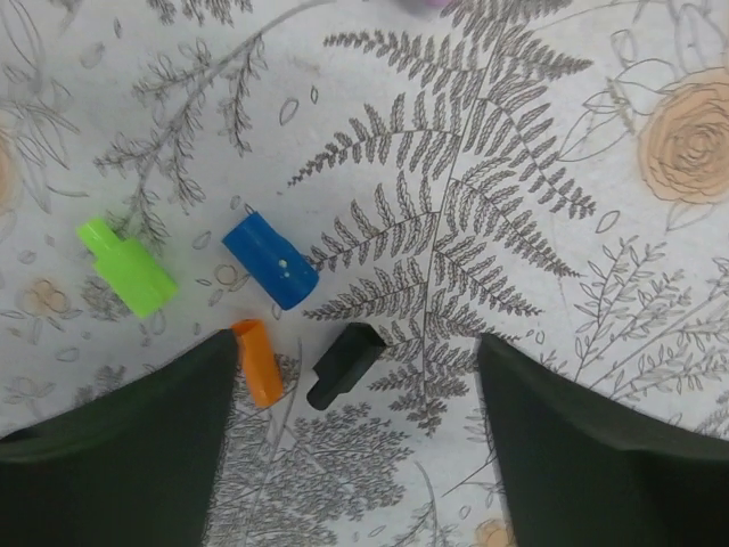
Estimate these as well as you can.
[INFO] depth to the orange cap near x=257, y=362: 171 millimeters
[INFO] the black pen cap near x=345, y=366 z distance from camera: 169 millimeters
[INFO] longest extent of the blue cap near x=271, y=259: 31 millimeters
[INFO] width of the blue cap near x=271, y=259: 16 millimeters
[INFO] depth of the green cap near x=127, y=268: 157 millimeters
